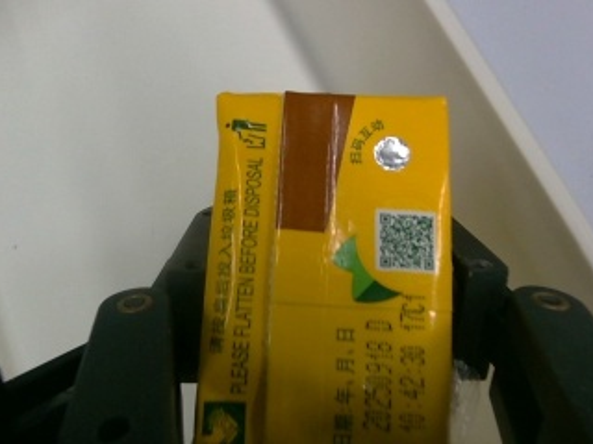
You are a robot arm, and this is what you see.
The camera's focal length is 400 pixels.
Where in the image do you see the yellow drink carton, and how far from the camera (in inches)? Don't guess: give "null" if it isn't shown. (325, 278), 3 inches
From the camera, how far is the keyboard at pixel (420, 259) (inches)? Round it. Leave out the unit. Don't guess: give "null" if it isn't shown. null
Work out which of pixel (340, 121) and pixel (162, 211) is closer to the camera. pixel (340, 121)
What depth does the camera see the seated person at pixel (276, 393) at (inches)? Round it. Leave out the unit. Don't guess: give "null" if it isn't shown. null
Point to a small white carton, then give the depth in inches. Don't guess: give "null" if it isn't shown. null
